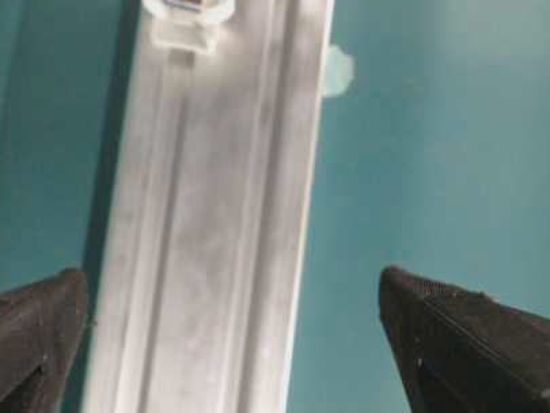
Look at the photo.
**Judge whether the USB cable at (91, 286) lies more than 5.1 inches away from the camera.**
I can't answer that: there isn't a USB cable in the photo.

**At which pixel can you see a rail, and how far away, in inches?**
(205, 333), 10.1 inches

